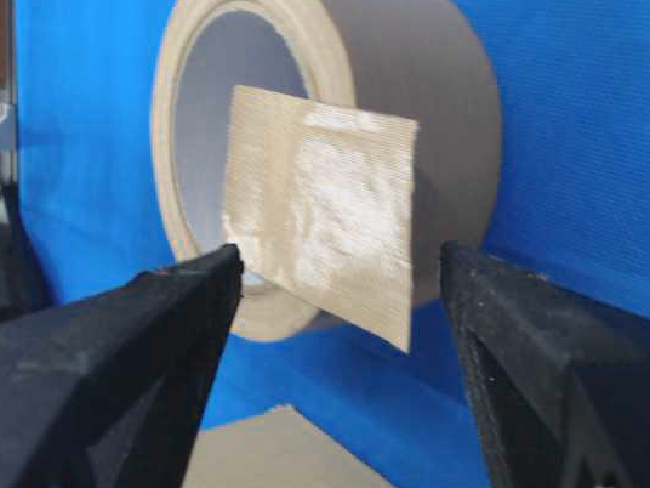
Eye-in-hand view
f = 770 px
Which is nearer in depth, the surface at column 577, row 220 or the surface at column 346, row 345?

surface at column 577, row 220

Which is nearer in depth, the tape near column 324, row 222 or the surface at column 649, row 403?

surface at column 649, row 403

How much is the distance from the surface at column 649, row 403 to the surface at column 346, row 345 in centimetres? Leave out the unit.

16.8

